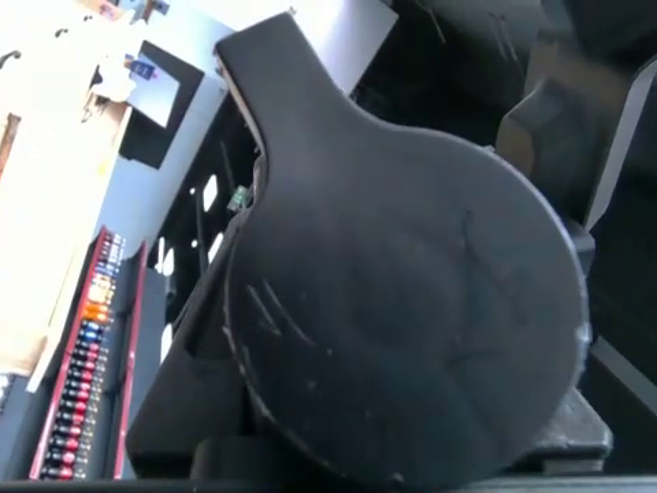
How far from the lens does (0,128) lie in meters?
0.64

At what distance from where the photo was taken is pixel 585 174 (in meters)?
0.20

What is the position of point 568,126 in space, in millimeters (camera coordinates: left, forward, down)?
(-105, 202, -53)

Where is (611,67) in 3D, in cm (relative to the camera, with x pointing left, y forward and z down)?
(-11.2, 18.5, -7.1)

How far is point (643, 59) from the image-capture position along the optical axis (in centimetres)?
17.9

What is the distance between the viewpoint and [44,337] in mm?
825

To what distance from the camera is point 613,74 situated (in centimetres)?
18.5

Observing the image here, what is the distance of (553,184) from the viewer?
0.21 m

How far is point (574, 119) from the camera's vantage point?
0.20 meters

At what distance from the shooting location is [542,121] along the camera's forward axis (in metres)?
0.20

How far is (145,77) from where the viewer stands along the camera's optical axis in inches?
71.38
